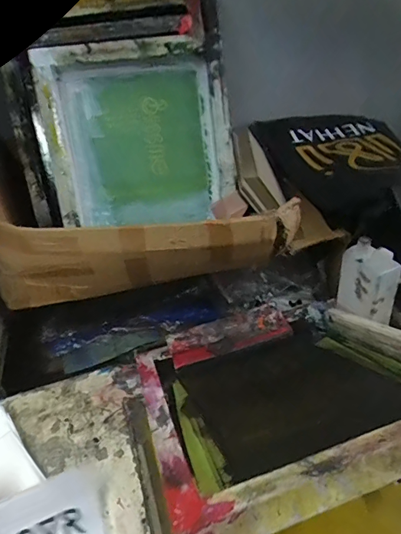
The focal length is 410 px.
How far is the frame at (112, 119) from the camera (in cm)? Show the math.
Opposite edges: (38, 134), (214, 133)
Physical size ≈ 36.8 cm
Apparent size = √((214 − 38)² + (134 − 133)²) = 176 px
Distance from the camera = focal length × physical size ÷ apparent size = 410 × 36.8 ÷ 176 = 85.7 cm
